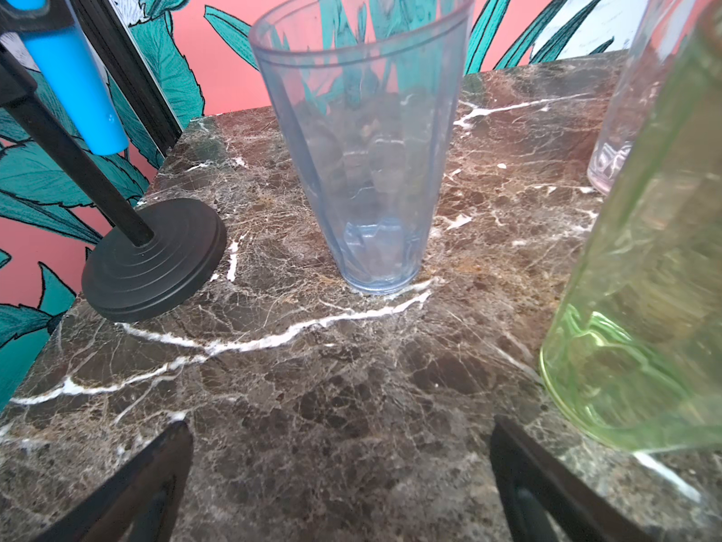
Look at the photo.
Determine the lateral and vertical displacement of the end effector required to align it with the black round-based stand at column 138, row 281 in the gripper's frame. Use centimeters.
Move the gripper 14.6 cm to the left and 2.2 cm down.
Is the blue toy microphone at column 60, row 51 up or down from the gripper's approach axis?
For pointing at the blue toy microphone at column 60, row 51, the required vertical shift in the gripper's own frame is up.
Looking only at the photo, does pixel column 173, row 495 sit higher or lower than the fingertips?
In the photo, pixel column 173, row 495 appears lower than the fingertips.
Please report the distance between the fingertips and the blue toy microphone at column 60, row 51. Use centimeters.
Something like 20.7 cm.
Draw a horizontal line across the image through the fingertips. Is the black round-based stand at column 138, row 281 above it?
Yes.
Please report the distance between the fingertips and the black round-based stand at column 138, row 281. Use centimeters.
Something like 19.6 cm.
